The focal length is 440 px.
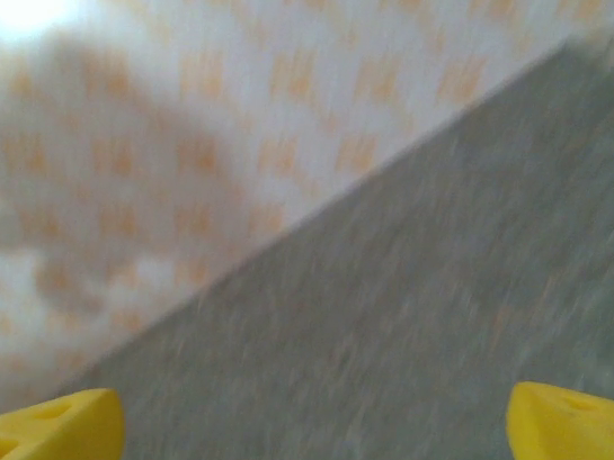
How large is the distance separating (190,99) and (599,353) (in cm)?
43.3

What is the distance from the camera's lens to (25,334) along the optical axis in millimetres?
676

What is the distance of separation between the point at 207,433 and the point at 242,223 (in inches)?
10.12

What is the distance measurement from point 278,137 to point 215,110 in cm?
7.7

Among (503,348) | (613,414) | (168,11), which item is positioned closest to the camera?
(613,414)

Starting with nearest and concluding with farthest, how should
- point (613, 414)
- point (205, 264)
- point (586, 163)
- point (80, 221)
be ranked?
point (613, 414) → point (586, 163) → point (80, 221) → point (205, 264)

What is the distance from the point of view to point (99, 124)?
0.483 meters

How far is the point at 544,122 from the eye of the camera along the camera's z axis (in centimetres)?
42.9

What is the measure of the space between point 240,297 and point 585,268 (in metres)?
0.395

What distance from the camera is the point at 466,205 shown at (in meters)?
0.428

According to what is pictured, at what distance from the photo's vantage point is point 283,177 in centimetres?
54.7

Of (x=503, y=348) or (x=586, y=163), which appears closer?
(x=503, y=348)

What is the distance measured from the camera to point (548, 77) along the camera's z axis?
0.463 m

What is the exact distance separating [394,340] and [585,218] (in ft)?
0.602

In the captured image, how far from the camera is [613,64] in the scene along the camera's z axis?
1.371ft

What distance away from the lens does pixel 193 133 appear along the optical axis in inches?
19.72

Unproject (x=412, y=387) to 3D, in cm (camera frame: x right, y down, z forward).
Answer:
(8.5, 12.7, 35.1)

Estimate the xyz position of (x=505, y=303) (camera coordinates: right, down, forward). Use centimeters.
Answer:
(15.7, 5.8, 34.4)

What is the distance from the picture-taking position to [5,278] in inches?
23.79

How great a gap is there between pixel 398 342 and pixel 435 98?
28.5 centimetres

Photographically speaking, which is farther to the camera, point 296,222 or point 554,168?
point 296,222

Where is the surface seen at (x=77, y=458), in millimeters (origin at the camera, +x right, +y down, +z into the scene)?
(-41, 40, 77)

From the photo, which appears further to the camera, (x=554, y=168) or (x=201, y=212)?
(x=201, y=212)
